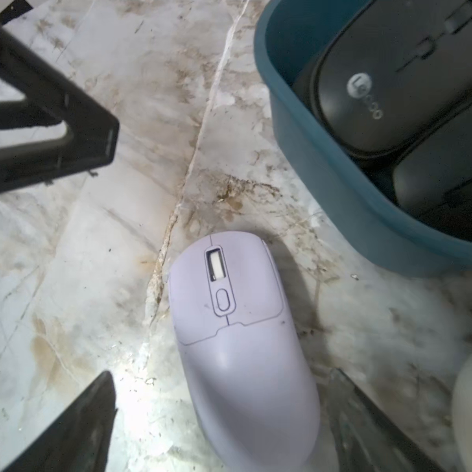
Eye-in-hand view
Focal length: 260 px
Question: fingertips to the topmost black mouse seen at <412, 53> under 0.21 m?
Answer: yes

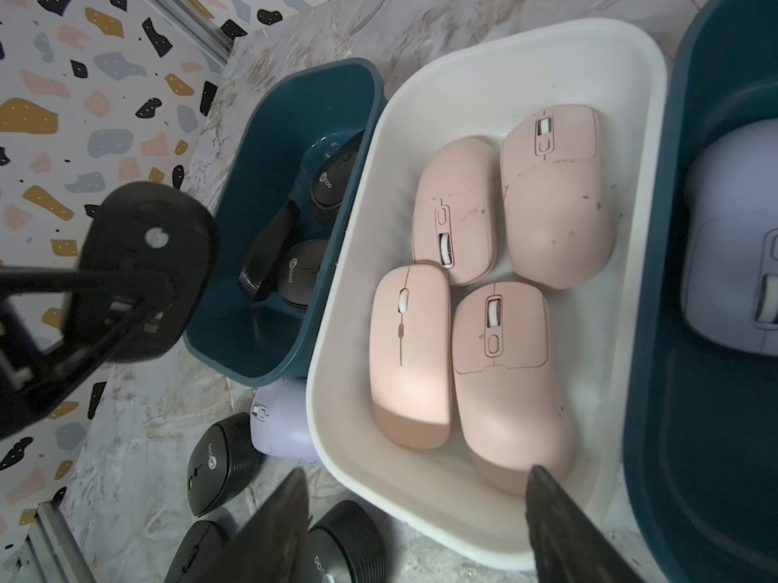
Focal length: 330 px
Question: fingertips to the black mouse seen at <301, 263> under 0.1 m?
Answer: no

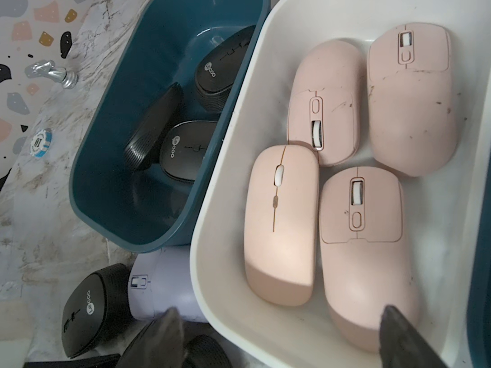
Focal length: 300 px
Question: fingertips to the pink mouse seen at <361, 214> under 0.14 m?
Answer: yes

